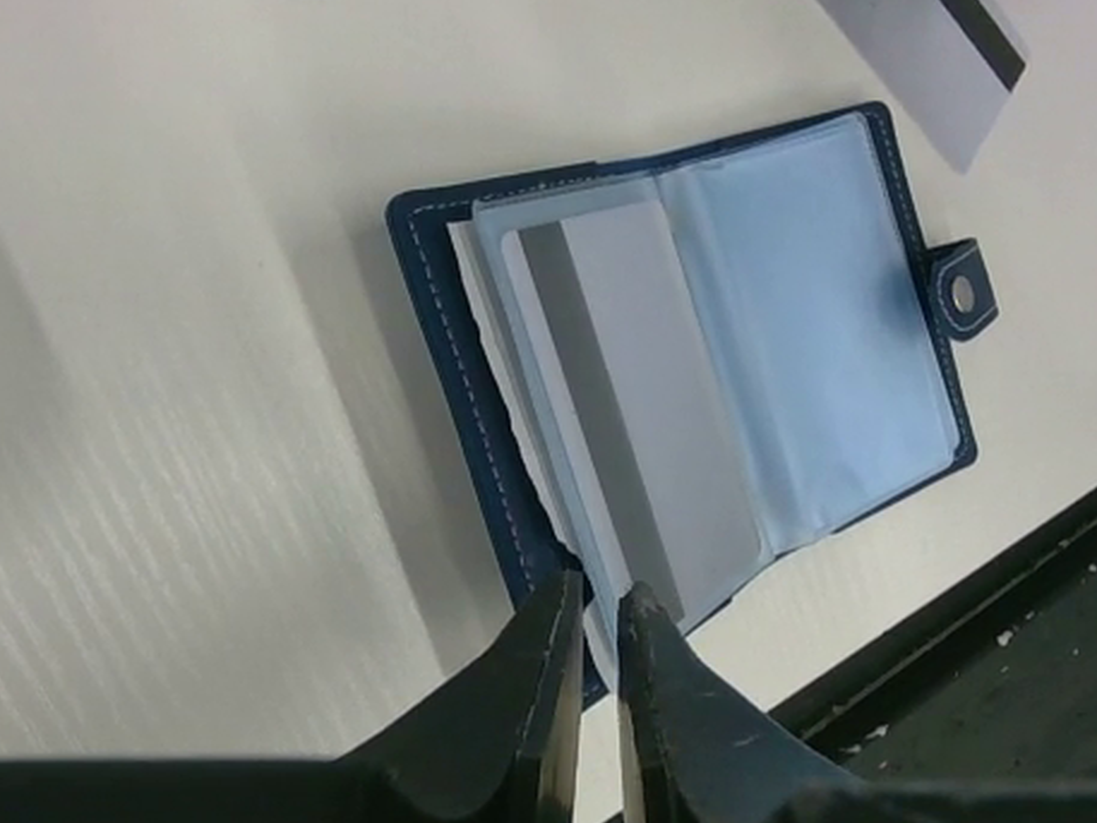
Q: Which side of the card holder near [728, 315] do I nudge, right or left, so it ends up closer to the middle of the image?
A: right
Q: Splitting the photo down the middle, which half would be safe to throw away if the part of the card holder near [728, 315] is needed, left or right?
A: left
